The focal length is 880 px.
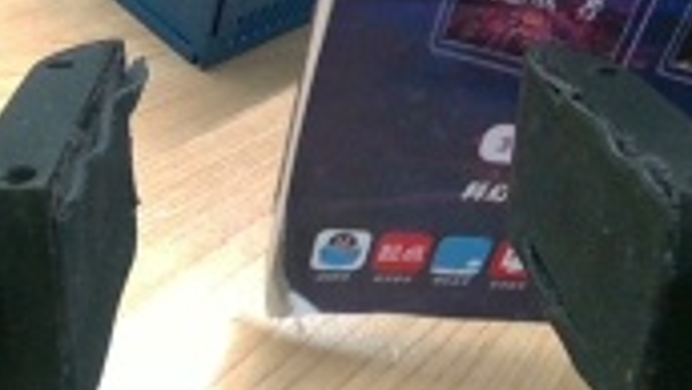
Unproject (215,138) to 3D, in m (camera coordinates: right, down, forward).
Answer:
(-0.044, -0.019, 0.289)

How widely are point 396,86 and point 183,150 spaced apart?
109 millimetres

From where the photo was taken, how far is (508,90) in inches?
7.72

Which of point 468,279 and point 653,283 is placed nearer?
point 653,283

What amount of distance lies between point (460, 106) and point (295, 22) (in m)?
0.16

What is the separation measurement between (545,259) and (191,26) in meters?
0.22

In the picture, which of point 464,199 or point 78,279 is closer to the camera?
point 78,279

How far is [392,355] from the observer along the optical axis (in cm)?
24.9

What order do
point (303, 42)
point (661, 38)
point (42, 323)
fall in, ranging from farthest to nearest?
point (303, 42) → point (661, 38) → point (42, 323)

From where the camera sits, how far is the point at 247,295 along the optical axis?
249 mm

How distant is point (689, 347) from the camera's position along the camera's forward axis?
3.35 inches

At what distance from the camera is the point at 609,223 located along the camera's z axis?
0.294 feet

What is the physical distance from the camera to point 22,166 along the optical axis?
0.08 meters

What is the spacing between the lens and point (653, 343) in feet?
0.28

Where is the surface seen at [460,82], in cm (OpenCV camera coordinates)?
(2.5, -2.5, 19.3)

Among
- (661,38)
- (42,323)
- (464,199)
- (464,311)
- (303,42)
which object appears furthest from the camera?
(303,42)

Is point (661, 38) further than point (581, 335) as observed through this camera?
Yes

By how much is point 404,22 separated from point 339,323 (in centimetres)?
10.1

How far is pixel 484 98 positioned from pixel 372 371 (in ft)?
0.29

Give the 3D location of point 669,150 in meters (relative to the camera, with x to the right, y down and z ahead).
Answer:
(0.030, -0.004, 0.085)

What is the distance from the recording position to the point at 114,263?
97 mm

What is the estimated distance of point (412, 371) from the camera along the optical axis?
24.8 centimetres

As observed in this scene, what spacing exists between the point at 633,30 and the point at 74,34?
19.8 cm
